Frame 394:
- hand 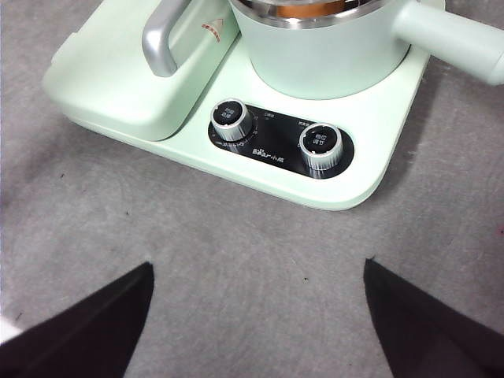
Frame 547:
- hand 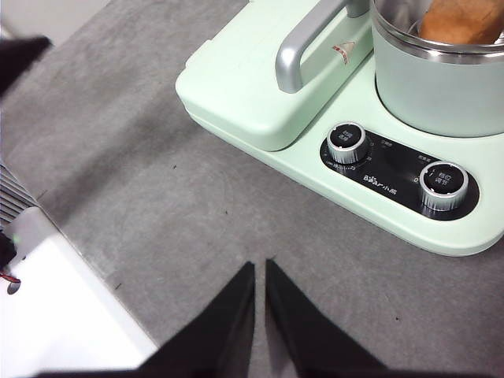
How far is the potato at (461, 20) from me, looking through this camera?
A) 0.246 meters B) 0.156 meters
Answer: A
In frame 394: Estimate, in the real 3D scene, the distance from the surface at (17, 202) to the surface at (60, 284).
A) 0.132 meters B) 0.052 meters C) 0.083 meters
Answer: A
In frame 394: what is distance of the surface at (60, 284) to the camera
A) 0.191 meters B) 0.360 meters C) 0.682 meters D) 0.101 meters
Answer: B
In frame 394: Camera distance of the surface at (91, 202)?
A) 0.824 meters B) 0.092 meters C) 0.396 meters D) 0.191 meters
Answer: C
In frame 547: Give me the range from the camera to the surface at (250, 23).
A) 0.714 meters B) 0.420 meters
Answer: B
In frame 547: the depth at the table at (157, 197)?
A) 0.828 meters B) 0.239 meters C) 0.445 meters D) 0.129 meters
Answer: C
